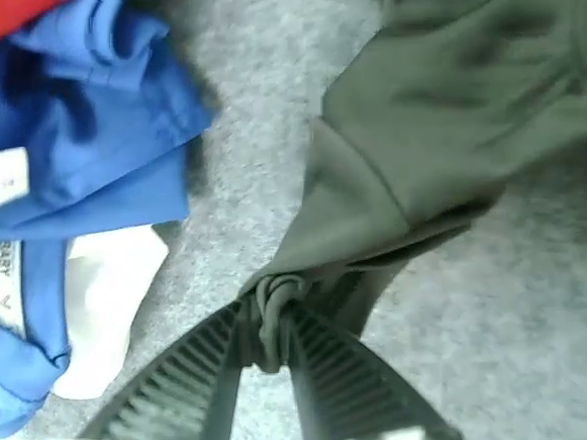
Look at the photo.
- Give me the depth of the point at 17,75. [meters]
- about 0.145 m
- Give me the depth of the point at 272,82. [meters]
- about 0.174 m
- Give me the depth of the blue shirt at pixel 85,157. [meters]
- about 0.155 m
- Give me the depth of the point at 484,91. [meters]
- about 0.146 m
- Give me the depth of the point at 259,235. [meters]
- about 0.186 m
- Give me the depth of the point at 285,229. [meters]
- about 0.184 m
